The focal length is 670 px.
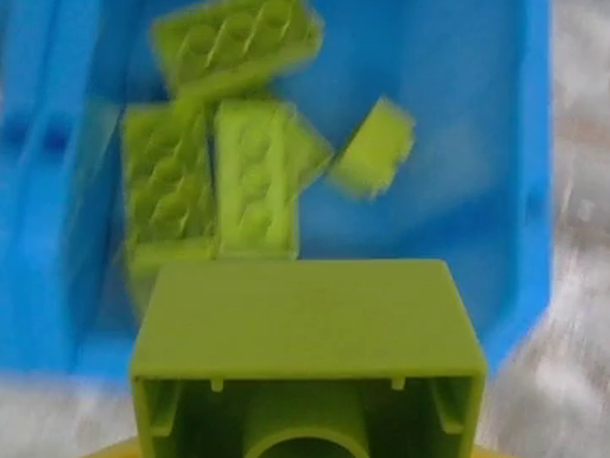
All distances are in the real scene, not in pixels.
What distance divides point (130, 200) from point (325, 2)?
0.14 meters

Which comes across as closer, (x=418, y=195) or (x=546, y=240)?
(x=546, y=240)

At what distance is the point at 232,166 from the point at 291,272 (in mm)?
204

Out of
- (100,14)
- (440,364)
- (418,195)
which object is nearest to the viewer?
(440,364)

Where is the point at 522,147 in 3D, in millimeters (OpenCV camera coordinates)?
(67, -25, 206)

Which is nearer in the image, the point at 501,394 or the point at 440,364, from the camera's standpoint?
the point at 440,364

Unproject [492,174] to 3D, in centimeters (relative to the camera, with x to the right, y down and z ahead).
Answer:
(6.2, -1.8, 22.0)

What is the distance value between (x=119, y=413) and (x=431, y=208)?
15.3 centimetres

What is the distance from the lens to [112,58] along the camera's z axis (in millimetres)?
235

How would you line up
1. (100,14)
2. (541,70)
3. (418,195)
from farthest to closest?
(418,195)
(541,70)
(100,14)

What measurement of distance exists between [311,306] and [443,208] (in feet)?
0.64

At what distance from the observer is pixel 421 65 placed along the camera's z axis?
0.30 metres

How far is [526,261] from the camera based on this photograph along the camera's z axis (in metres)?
0.20

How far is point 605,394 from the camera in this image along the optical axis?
321 mm

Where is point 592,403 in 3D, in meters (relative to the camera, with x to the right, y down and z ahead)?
(0.137, 0.083, 0.318)

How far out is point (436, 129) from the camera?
10.70 inches

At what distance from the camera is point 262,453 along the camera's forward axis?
6.9cm

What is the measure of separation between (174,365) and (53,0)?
6.21 inches

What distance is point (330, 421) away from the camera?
6.2cm

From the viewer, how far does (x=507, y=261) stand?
205 millimetres

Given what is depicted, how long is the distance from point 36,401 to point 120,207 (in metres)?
0.09

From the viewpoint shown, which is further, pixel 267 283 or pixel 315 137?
pixel 315 137

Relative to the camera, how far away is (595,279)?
331mm
